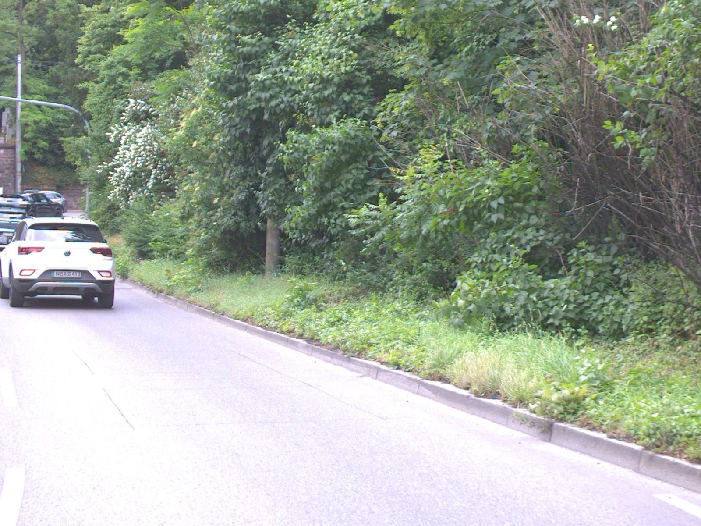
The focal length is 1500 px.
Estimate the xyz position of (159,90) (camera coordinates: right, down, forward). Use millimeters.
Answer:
(-5419, -4849, 42722)

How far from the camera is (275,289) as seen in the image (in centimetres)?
2432

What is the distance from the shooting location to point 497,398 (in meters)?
12.1

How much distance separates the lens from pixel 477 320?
15243 millimetres

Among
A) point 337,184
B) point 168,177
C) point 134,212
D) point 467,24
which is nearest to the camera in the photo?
point 467,24

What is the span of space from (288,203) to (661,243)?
41.2 feet

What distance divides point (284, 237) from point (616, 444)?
1755cm

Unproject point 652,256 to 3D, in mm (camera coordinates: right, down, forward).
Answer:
(3061, -69, 15157)

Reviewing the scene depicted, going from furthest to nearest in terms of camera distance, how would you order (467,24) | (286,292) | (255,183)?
(255,183), (286,292), (467,24)

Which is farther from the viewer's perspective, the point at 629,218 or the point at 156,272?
the point at 156,272

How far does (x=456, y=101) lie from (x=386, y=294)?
3.11 metres

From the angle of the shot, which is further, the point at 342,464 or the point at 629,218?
the point at 629,218

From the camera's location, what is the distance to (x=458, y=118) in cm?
1884

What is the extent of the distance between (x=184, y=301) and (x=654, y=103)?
16.5m

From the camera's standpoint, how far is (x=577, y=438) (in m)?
10.3

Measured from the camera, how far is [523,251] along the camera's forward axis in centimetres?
1581

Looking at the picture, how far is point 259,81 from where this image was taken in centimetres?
2542

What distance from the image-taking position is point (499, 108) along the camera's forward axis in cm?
2037

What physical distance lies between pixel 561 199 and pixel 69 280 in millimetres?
11509

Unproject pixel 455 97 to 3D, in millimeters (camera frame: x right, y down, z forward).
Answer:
(1348, -2103, 19168)

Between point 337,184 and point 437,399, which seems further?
point 337,184

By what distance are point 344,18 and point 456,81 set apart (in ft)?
16.0

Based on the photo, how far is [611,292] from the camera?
14875 mm
